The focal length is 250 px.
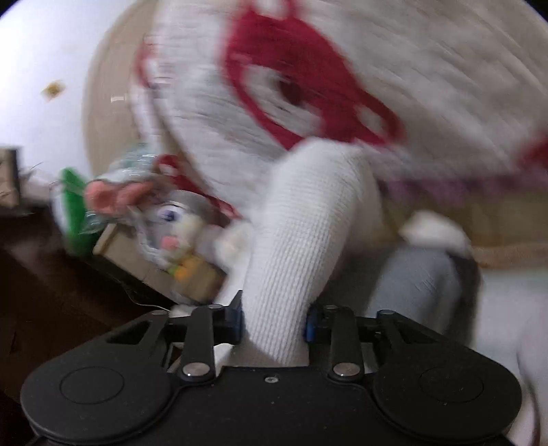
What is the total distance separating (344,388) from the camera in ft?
0.173

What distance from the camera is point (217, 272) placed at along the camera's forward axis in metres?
0.506

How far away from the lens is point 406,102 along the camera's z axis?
0.194m

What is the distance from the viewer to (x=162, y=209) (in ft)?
1.758

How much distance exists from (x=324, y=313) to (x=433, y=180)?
235 millimetres

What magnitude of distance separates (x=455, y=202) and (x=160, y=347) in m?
0.327

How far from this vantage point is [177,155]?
56.4 cm

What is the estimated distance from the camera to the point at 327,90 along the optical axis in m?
0.241

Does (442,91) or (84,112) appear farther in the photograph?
(84,112)

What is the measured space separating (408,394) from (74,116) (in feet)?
3.628

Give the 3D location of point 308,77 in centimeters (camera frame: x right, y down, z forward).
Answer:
(4.2, -17.8, 24.0)

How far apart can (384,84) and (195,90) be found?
1.048 feet

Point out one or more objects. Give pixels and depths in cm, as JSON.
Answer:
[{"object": "cardboard box", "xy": [136, 260], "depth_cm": 63.5}, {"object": "plush toy", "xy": [168, 223], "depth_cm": 52.2}]

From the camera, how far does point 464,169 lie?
20.7cm

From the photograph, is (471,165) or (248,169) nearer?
(471,165)

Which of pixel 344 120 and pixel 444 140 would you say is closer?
pixel 444 140

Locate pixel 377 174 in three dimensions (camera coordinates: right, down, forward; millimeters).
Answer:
(132, -79, 292)

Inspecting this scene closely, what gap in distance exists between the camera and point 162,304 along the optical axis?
0.679m
